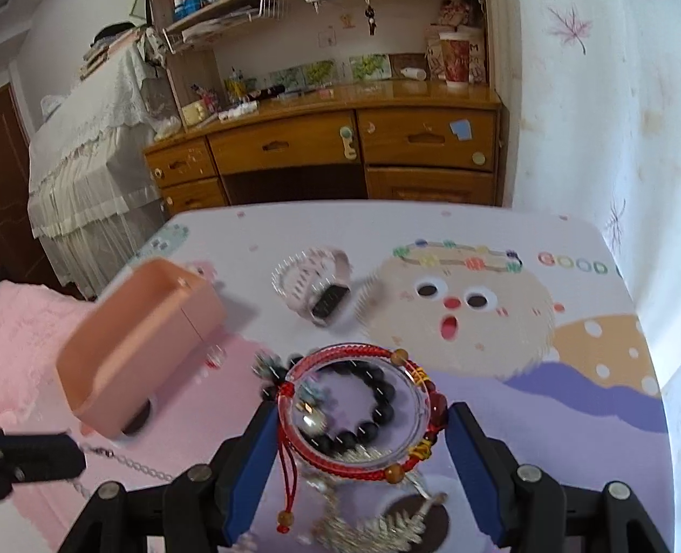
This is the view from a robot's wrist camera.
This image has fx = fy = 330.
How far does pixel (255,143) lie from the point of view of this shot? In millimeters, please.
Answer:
About 892 millimeters.
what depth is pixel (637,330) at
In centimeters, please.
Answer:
About 20.1 centimeters.
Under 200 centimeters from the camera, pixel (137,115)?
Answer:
Yes.
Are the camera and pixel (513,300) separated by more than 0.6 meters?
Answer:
No.
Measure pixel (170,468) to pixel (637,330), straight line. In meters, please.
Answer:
About 0.405 meters.
